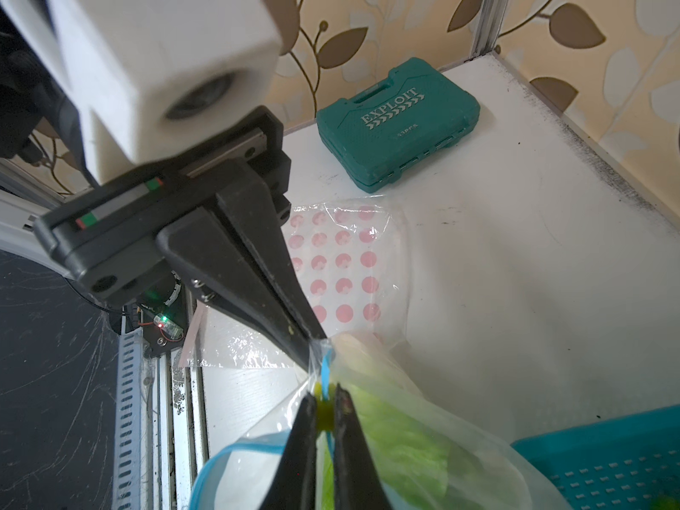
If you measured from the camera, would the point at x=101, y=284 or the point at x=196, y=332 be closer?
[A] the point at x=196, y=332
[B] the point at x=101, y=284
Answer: B
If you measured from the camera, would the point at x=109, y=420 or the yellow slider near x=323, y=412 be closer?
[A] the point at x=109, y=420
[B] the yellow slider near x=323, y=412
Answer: B
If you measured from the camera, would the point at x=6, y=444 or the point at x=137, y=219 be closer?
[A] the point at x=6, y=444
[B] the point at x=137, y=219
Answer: B
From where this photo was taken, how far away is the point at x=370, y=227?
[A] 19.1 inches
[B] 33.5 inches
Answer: A
